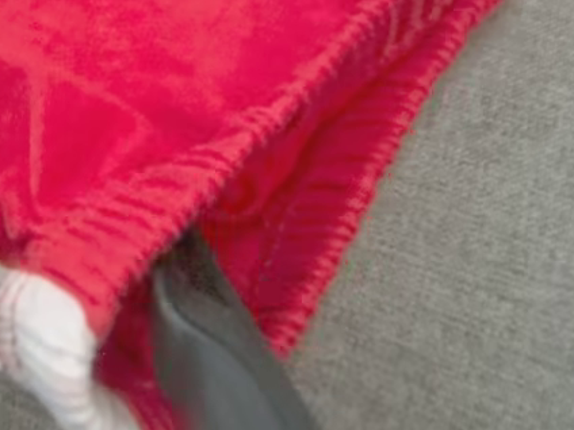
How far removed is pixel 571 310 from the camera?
11.4cm

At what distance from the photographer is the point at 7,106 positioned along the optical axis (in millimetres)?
110

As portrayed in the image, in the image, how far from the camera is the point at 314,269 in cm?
11.3

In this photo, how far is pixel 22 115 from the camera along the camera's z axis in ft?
0.36

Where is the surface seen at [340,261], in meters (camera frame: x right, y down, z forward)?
(0.008, 0.008, 0.117)

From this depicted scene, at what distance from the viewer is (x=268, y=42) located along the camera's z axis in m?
0.13

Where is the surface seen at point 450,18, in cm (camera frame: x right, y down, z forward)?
(2.9, -3.7, 13.3)

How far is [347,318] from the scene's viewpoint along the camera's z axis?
11.2 cm

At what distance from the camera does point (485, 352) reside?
110 mm

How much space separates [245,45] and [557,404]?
0.08m

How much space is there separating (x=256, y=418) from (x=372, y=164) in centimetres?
5.9

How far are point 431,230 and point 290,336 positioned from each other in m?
0.03

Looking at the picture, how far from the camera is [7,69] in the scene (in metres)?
0.11

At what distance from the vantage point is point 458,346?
0.11m

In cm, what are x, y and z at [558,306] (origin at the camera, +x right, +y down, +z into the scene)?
(3.9, 1.3, 11.4)

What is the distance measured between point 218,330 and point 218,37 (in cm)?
6.8

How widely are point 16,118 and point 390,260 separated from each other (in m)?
0.07
